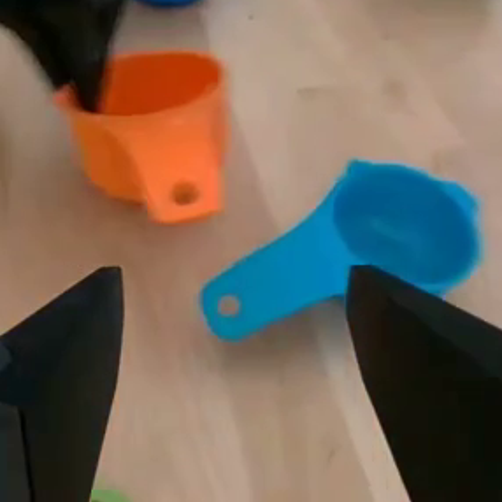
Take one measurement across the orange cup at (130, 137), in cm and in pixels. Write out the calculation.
Actual size ≈ 7.3 cm
Edge pixels: (76, 137), (225, 137)
Apparent size = 225 - 76 = 149 px
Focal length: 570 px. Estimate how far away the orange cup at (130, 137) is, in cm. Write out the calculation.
Distance = focal length · actual size / apparent size = 570 · 7.3 / 149 = 27.9 cm
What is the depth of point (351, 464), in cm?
23.0
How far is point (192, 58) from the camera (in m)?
0.302
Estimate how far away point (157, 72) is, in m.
0.316
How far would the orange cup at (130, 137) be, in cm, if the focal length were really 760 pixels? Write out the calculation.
Distance = focal length · actual size / apparent size = 760 · 7.3 / 149 = 37.2 cm
